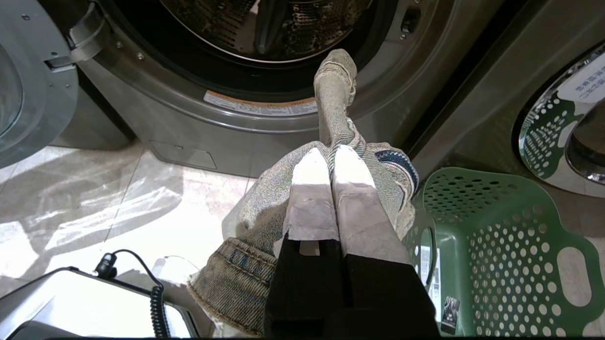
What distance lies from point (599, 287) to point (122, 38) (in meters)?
0.915

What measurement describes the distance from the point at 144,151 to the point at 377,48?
78.8cm

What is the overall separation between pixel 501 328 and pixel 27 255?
3.925ft

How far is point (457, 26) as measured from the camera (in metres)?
0.408

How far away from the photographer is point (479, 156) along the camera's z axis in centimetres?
62.4

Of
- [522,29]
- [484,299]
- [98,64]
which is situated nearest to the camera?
[522,29]

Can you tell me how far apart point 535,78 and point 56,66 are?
0.700 m

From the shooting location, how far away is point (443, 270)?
2.893ft

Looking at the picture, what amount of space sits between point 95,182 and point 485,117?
1.009 meters

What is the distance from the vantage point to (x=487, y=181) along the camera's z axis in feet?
2.179

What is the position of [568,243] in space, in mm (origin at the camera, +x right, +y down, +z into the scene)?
(508, 141, 600)

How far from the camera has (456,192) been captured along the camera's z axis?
2.354 feet

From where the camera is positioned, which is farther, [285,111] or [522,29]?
[285,111]

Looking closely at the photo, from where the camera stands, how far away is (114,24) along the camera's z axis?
1.695 ft

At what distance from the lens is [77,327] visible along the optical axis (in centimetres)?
56.7

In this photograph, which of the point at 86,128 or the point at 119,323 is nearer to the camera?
the point at 119,323

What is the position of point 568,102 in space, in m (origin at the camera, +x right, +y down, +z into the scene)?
(0.372, -0.094, 0.440)

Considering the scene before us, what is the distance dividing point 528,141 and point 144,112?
753 mm

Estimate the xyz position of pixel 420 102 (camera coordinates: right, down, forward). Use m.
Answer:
(0.204, -0.117, 0.551)

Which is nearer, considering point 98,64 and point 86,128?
point 98,64

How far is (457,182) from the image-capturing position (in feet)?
2.241

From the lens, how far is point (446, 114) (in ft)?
1.907

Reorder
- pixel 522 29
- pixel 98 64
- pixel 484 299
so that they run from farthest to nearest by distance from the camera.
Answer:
pixel 484 299 > pixel 98 64 > pixel 522 29
